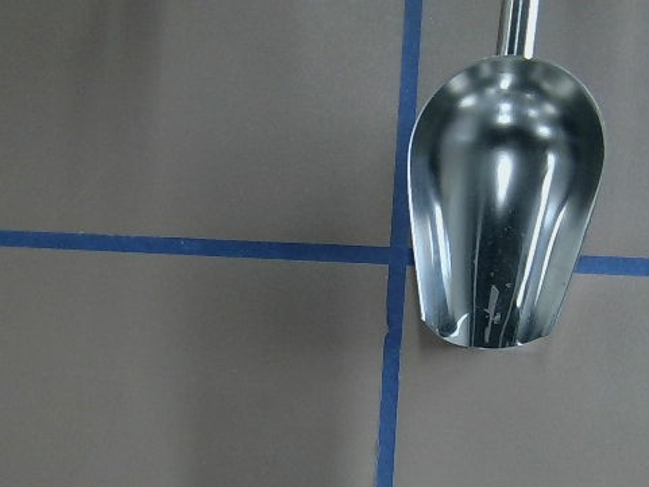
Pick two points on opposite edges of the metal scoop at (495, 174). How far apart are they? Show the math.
True span ≈ 9.5 cm
Endpoints: (408, 174), (601, 174)
Apparent span = 601 - 408 = 193 px
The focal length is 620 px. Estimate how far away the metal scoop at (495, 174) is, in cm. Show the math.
Depth = focal length · true span / apparent span = 620 · 9.5 / 193 = 30.5 cm
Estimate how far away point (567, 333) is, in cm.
34.7
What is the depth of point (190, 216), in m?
0.37
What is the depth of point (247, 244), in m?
0.36
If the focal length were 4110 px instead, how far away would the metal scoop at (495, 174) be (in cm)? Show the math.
Depth = focal length · true span / apparent span = 4110 · 9.5 / 193 = 202.3 cm
